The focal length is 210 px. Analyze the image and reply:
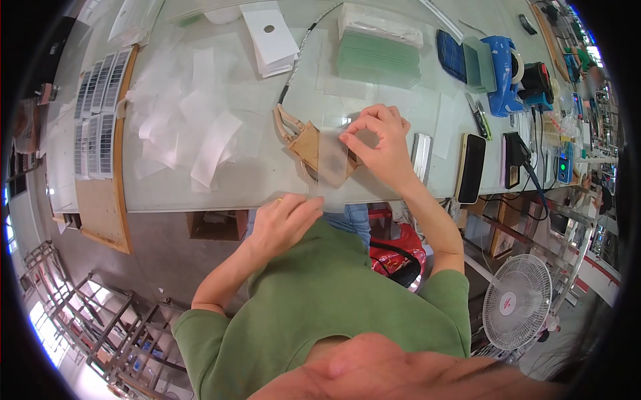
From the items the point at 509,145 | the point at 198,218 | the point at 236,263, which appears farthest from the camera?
the point at 198,218

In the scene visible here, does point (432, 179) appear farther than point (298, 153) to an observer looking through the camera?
Yes

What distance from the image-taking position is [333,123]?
0.329 m

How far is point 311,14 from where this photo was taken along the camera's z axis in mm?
264

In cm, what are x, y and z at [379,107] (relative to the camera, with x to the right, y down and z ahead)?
(9.0, -13.0, 27.3)

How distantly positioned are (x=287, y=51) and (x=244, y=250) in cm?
31.9

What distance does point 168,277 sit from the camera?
1.210 metres

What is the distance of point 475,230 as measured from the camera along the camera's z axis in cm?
118.4

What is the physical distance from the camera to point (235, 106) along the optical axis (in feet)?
0.990

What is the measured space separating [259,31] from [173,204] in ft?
1.147

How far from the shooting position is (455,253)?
0.309m

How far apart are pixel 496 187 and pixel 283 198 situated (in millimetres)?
550

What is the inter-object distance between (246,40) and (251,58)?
0.141 ft

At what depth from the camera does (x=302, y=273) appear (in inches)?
13.18

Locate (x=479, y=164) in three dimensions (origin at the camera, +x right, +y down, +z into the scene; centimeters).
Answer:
(37.6, -7.3, 36.5)

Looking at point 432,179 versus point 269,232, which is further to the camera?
point 432,179

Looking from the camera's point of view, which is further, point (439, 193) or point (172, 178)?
point (439, 193)

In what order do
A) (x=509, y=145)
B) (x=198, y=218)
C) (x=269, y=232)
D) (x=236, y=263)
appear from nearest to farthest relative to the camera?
1. (x=269, y=232)
2. (x=236, y=263)
3. (x=509, y=145)
4. (x=198, y=218)

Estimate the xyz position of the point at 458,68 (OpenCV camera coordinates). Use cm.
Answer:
(31.4, -28.5, 30.9)

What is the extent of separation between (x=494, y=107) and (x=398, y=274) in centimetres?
75.4

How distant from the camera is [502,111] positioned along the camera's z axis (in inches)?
12.59

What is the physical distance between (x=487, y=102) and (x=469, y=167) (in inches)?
7.48

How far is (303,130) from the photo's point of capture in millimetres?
299
